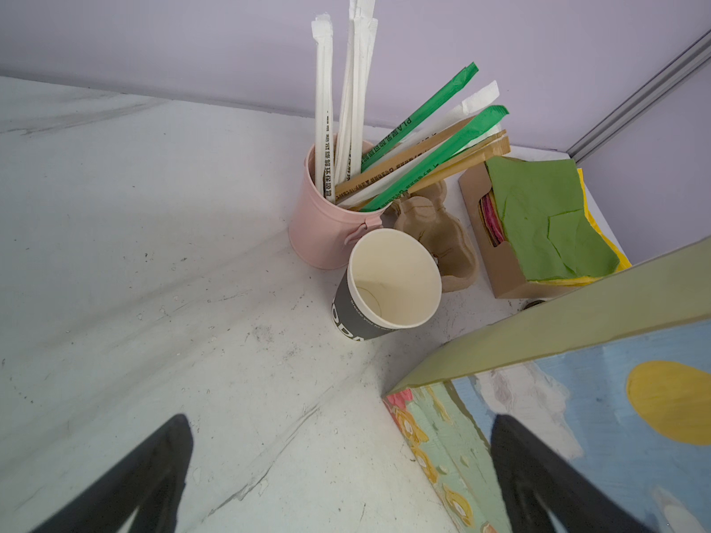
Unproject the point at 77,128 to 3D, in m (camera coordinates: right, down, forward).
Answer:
(-0.321, -0.149, 0.332)

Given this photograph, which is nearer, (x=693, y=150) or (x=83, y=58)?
(x=83, y=58)

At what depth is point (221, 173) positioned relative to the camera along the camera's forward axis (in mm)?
372

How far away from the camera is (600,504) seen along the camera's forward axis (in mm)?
64

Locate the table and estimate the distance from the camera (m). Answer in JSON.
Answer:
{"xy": [112, 232], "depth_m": 0.301}

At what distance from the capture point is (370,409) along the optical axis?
319 millimetres

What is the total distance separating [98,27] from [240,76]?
0.524 ft

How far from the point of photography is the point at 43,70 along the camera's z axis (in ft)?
1.181

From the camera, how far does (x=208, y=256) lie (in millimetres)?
325

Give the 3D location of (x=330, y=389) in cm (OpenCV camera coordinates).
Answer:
(-2.7, 12.0, 31.3)

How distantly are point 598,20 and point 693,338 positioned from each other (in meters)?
0.570

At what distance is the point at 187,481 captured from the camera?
24.5 cm

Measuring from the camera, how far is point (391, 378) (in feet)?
1.119

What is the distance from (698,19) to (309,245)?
71.8cm

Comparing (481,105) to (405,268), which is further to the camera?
(405,268)

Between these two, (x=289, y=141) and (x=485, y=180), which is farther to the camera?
(x=485, y=180)

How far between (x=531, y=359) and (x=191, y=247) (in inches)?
12.72

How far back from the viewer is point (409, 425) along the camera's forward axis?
0.962 ft
